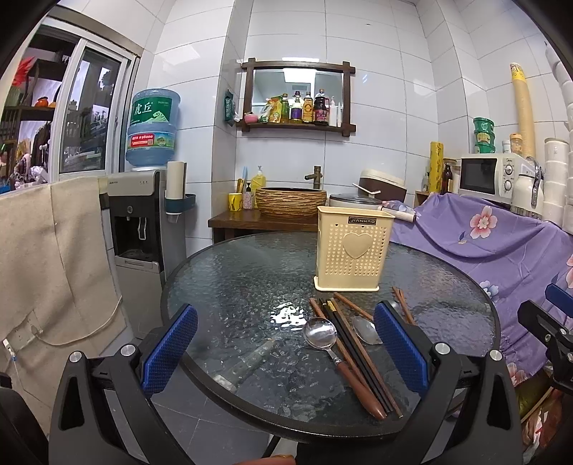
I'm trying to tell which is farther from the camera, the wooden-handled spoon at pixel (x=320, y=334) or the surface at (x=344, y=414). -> the wooden-handled spoon at pixel (x=320, y=334)
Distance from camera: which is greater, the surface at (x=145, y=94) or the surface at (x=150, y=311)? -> the surface at (x=150, y=311)
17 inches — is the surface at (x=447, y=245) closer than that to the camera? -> nope
